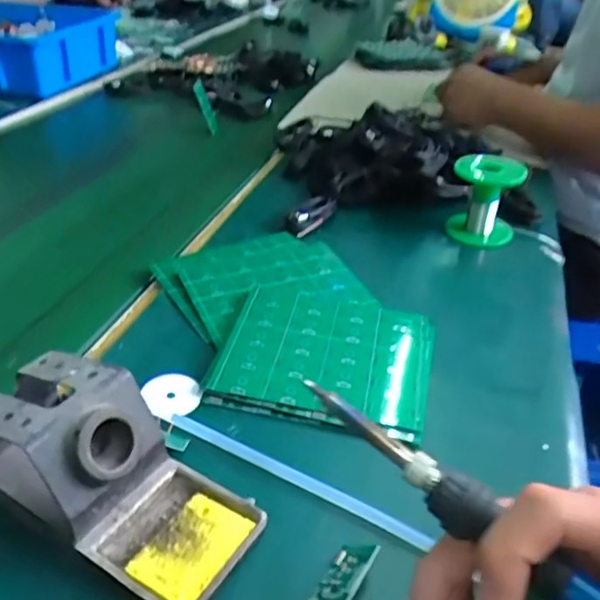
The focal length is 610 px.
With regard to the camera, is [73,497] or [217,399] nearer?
[73,497]

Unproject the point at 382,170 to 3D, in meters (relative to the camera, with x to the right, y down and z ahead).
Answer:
(0.092, -0.145, 0.675)

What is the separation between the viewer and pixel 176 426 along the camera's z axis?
0.387m

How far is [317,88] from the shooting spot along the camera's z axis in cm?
106.0

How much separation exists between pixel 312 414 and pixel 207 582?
0.135 metres

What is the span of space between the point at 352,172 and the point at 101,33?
593mm

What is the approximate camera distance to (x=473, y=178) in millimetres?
630

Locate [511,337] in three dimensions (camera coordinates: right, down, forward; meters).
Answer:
(0.177, 0.031, 0.508)

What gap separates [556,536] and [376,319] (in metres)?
0.288

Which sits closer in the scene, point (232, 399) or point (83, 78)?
point (232, 399)

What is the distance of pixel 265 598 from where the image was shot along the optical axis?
30.3 centimetres

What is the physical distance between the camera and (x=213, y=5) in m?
1.664

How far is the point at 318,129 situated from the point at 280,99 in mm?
319

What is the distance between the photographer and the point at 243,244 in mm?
578

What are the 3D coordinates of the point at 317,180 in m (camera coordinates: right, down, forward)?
(0.019, -0.136, 0.693)

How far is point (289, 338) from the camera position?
1.478ft

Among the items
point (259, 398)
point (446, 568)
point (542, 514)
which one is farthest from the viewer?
point (259, 398)

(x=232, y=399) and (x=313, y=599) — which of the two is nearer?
(x=313, y=599)

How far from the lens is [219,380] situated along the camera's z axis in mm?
413

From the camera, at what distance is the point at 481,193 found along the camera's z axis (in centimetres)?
63.5

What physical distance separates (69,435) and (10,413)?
39 millimetres

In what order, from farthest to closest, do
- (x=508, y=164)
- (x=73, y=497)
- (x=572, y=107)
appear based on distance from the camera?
(x=572, y=107) > (x=508, y=164) > (x=73, y=497)

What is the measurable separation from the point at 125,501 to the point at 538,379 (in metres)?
0.311
